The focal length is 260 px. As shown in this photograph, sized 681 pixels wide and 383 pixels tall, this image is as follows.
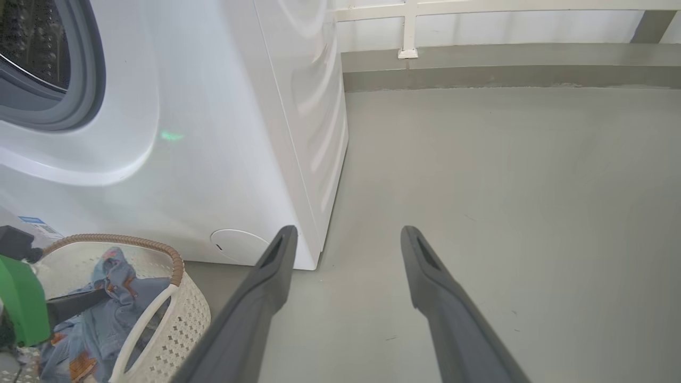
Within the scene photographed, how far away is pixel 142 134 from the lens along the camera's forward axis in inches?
11.31

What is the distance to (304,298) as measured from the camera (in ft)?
1.367

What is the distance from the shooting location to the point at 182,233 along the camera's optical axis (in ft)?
1.318

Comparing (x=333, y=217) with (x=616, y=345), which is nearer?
(x=616, y=345)

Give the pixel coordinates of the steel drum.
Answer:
(31, 36)

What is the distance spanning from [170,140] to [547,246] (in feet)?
1.836

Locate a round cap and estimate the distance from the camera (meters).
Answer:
(237, 245), 0.402 meters

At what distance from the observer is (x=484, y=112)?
76.3 cm

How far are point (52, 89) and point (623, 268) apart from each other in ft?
2.633

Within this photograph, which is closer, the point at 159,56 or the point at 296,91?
the point at 159,56

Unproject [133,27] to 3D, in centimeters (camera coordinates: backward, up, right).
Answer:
(-20.6, 13.3, -16.6)

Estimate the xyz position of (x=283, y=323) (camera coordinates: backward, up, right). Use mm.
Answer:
(-391, -197, -82)

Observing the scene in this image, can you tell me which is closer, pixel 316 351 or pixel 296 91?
pixel 296 91

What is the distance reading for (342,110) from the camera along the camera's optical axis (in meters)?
0.605

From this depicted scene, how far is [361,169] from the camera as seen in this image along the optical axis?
633 mm

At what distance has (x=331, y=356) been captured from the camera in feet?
1.157

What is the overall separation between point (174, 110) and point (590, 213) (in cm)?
65.6

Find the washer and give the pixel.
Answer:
[223, 139]

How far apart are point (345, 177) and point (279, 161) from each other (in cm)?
35.1

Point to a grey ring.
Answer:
(93, 79)

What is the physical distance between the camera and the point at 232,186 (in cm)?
30.5
